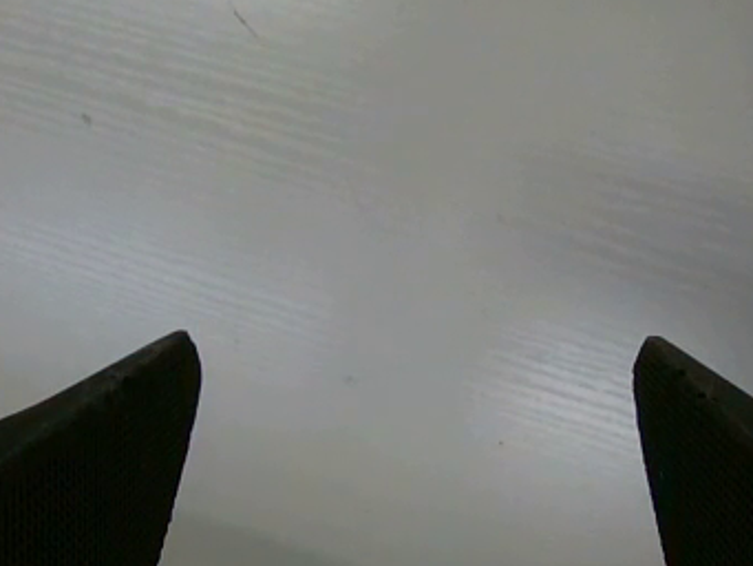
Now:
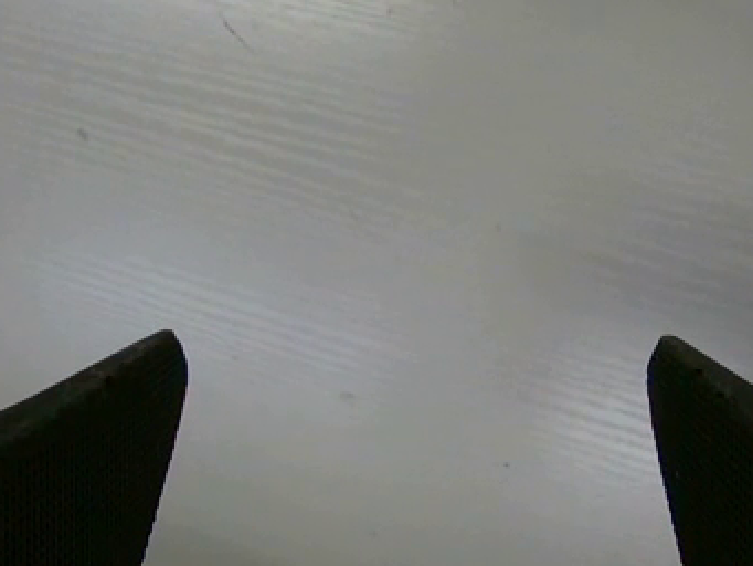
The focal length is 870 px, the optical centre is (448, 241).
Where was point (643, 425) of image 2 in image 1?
[631, 406]
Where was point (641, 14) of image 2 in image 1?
[643, 18]
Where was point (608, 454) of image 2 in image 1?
[597, 432]
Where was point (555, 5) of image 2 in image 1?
[561, 6]
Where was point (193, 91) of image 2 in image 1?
[200, 79]
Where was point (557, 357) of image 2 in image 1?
[552, 341]
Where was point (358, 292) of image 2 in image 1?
[361, 278]
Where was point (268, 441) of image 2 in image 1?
[267, 421]
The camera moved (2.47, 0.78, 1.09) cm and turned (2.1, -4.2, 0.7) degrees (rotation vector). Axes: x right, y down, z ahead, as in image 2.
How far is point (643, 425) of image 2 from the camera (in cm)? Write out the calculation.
In image 1: (631, 406)
Lens distortion: small
Corrected for the turn = (631, 406) rotated by (-2.1, 4.2, -0.7) degrees = (703, 440)
Shift in x = 703 - 643 = 60 px
Pixels from centre = 703 - 448 = 255 px
Depth = (focal length * move right - pixels from centre * move ahead) / shift = (870 * 2.47 - 255 * 1.09) / 60 = (2148.9 - 277.95) / 60 = 1870.95 / 60 = 31.2 cm
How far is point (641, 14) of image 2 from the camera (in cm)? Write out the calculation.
In image 1: (643, 18)
Lens distortion: small
Corrected for the turn = (643, 18) rotated by (-2.1, 4.2, -0.7) degrees = (707, 45)
Shift in x = 707 - 641 = 66 px
Pixels from centre = 707 - 448 = 259 px
Depth = (focal length * move right - pixels from centre * move ahead) / shift = (870 * 2.47 - 259 * 1.09) / 66 = (2148.9 - 282.31) / 66 = 1866.59 / 66 = 28.3 cm
